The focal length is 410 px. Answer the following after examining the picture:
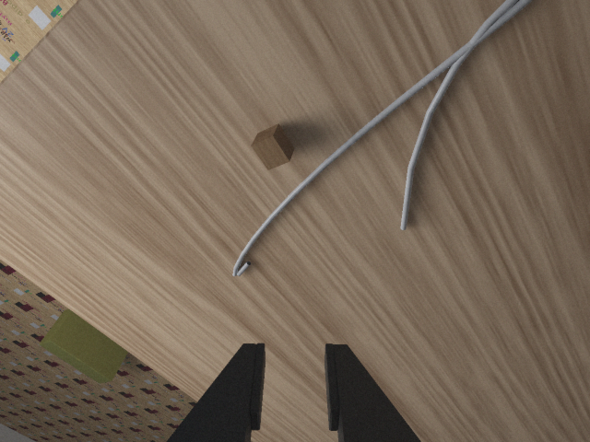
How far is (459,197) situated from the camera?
326 mm

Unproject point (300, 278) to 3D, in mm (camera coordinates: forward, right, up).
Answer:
(430, 5, -60)

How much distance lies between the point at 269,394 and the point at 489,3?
0.57m

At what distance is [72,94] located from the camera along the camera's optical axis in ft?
1.09

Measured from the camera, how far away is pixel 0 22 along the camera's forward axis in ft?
3.63

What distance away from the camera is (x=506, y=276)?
1.219 ft

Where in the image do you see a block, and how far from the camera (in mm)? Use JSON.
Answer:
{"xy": [273, 146], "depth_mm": 306}

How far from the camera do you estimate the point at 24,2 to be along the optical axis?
1.06m

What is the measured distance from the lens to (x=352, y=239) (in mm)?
379

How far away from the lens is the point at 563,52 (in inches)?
9.62

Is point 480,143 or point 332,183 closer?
point 480,143

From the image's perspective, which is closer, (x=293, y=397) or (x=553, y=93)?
(x=553, y=93)

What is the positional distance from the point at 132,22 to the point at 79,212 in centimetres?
22.4

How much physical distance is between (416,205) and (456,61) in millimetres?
121

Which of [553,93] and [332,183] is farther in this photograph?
[332,183]

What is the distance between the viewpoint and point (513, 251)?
0.35 meters

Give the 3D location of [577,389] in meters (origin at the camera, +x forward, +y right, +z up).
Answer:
(0.463, 0.319, -0.191)

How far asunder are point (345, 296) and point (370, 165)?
16.8cm
